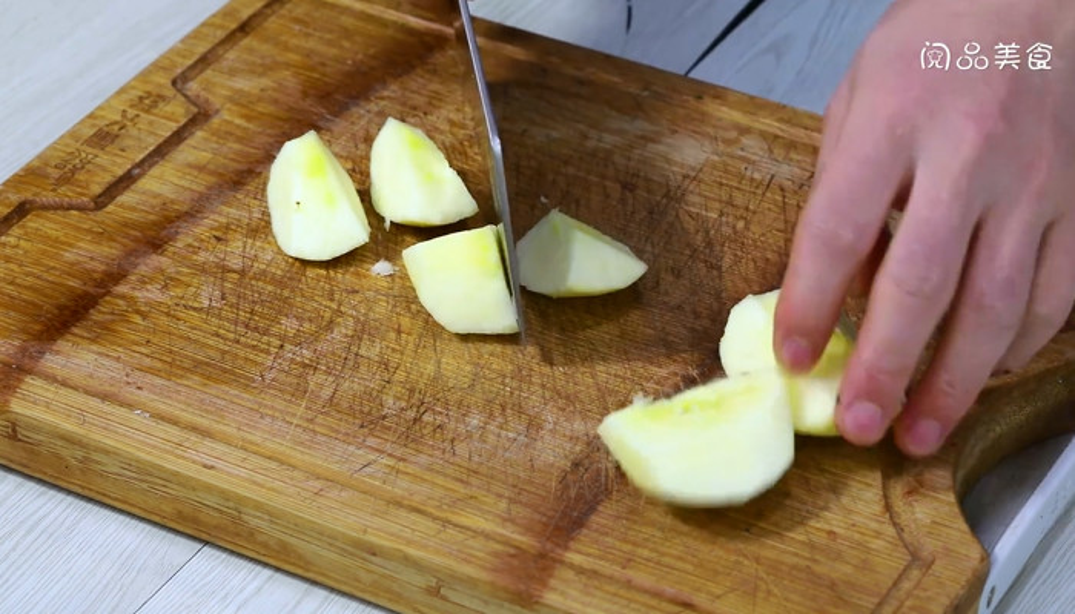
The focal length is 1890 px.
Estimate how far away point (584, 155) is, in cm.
80.0
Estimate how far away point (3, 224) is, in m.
0.761
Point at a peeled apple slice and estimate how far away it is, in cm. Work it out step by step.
Position in the image: (707, 441)
Edge pixels: (613, 456), (793, 429)
Apparent span = sqrt((793 - 613)^2 + (456 - 429)^2) = 182 px
Real span: about 6.3 cm
Depth = focal length * real span / apparent span = 1890 * 6.3 / 182 = 65.4 cm
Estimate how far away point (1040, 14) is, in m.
0.637
